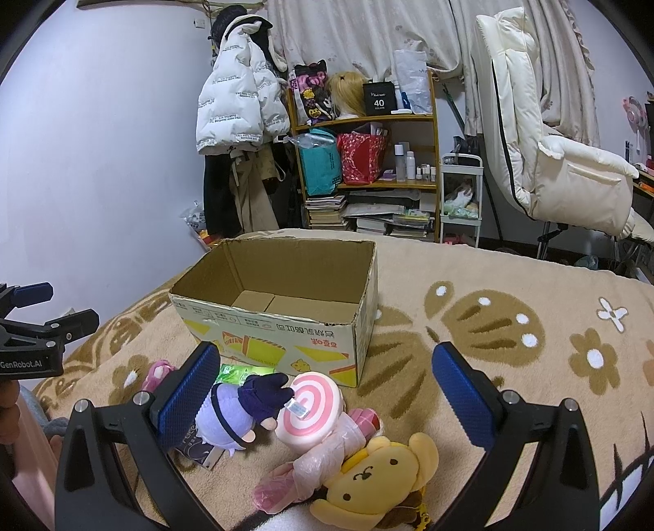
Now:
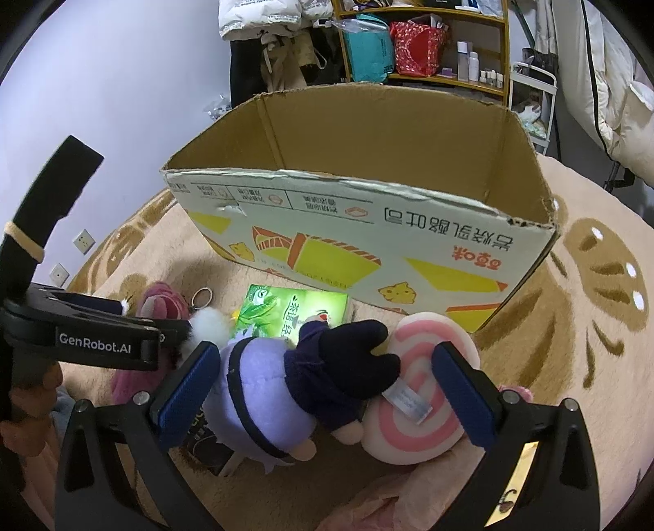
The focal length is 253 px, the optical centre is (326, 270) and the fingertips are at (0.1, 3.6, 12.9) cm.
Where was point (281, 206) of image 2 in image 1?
[235, 322]
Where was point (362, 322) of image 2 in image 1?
[273, 376]
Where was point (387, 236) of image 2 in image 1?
[282, 336]
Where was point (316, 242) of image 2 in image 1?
[254, 340]
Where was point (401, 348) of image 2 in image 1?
[296, 387]
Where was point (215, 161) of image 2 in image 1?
[198, 287]
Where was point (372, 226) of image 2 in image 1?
[274, 332]
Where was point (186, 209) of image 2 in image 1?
[182, 317]
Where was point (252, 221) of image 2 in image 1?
[222, 328]
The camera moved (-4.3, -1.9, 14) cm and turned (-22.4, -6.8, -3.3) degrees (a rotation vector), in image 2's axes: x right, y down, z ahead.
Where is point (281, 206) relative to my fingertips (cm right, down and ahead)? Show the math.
In image 1: (235, 322)
Lens distortion: too large to triangulate
Depth by eye ≈ 12.6 cm
Right of the camera = (x − centre x) × depth ÷ focal length = (281 − 326) × 12.6 ÷ 253 = -2.2 cm
Down from the camera = (y − centre y) × depth ÷ focal length = (206 − 270) × 12.6 ÷ 253 = -3.2 cm
From the fingertips = (right, down, depth) − fingertips = (-2.2, -3.2, 12.6) − (0.1, 3.6, 12.9) = (-2.3, -6.8, -0.3) cm
Between the fingers? no
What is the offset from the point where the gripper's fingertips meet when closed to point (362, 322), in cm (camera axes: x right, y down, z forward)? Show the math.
In image 1: (273, 376)
Lens distortion: too large to triangulate
Depth by eye ≈ 11.7 cm
Right of the camera = (x − centre x) × depth ÷ focal length = (362 − 326) × 11.7 ÷ 253 = 1.7 cm
Down from the camera = (y − centre y) × depth ÷ focal length = (322 − 270) × 11.7 ÷ 253 = 2.4 cm
From the fingertips = (right, down, depth) − fingertips = (1.7, 2.4, 11.7) − (0.1, 3.6, 12.9) = (1.6, -1.2, -1.2) cm
Between the fingers? maybe
